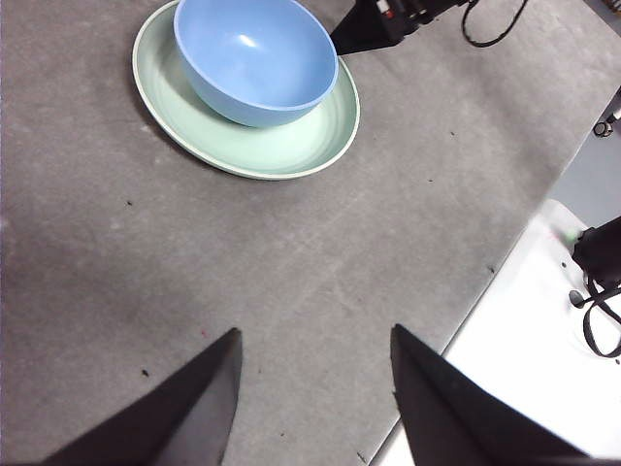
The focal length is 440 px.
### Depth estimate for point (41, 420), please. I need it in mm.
252 millimetres

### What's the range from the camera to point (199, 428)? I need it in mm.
89 millimetres

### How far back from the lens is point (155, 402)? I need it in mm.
83 millimetres

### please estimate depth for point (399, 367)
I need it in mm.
108 millimetres

